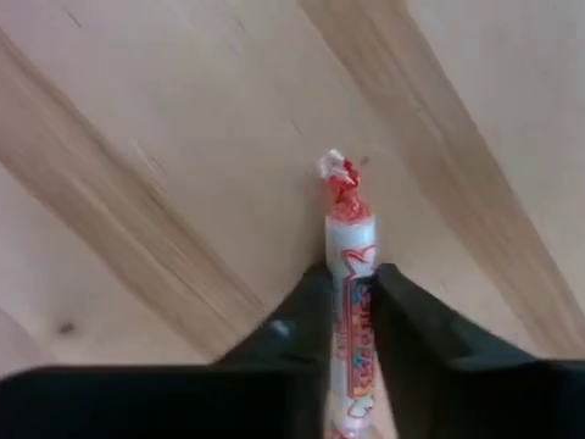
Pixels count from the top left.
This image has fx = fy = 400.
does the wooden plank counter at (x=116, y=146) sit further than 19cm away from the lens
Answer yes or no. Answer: No.
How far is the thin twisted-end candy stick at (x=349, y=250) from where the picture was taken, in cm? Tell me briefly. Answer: The thin twisted-end candy stick at (x=349, y=250) has a depth from the camera of 9.1cm.
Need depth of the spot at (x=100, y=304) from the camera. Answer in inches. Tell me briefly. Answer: The estimated depth of the spot at (x=100, y=304) from the camera is 3.9in.
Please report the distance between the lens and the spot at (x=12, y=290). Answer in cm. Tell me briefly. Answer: The spot at (x=12, y=290) sits 9.9cm from the camera.
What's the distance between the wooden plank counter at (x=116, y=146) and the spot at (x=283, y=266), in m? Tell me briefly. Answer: Going straight from the wooden plank counter at (x=116, y=146) to the spot at (x=283, y=266) covers 0.045m.
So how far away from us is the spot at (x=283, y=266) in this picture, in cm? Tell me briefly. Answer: Relative to the camera, the spot at (x=283, y=266) sits at a depth of 9.7cm.
